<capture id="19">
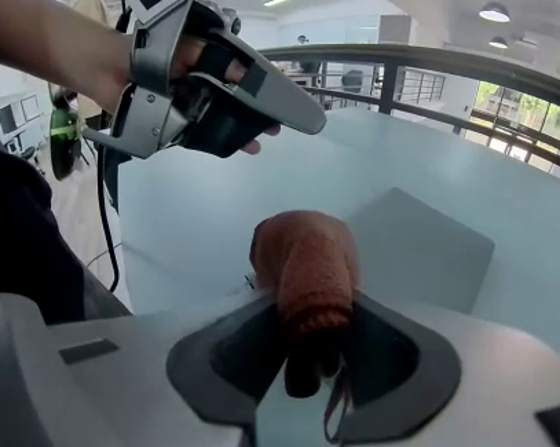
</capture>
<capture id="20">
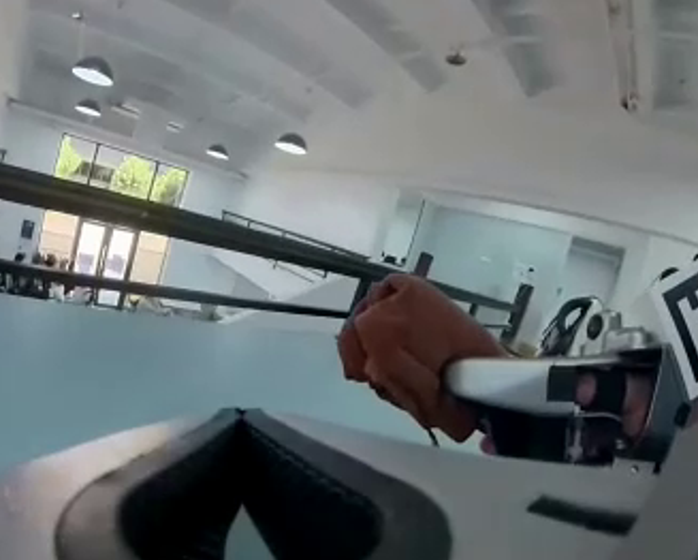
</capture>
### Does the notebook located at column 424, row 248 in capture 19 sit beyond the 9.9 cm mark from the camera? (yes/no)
yes

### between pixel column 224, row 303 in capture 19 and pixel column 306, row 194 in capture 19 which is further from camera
pixel column 306, row 194 in capture 19

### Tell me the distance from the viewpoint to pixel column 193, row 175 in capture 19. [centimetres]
~32.0 cm

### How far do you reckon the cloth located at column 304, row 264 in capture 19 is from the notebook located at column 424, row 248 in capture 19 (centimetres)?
~15.6 cm

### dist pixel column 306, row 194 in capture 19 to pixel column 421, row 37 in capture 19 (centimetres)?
~566.6 cm

